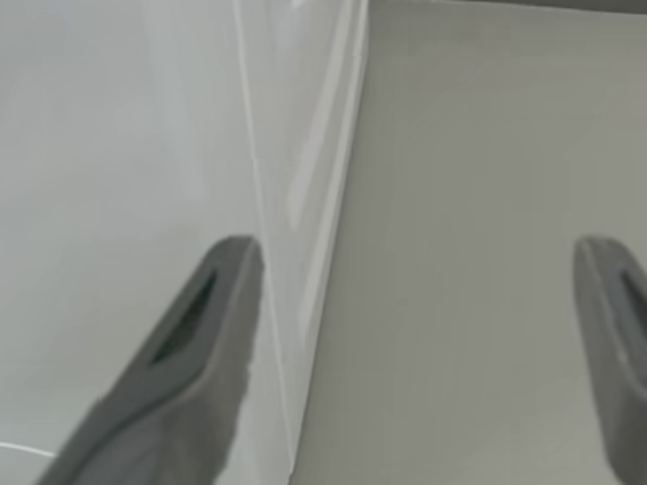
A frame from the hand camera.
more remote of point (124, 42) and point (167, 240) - Point (167, 240).
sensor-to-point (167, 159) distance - 20.5 centimetres.
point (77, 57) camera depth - 18.3 centimetres.
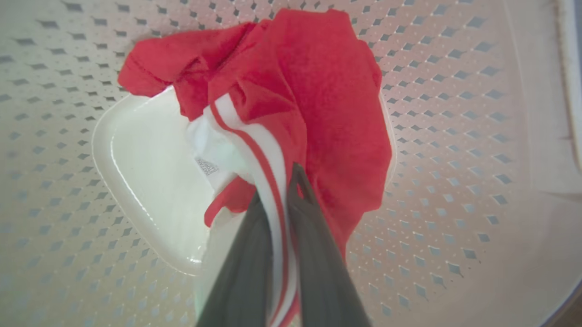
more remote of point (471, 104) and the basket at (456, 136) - The basket at (456, 136).
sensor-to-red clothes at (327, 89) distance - 15.9 centimetres.
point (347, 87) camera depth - 15.8 centimetres.
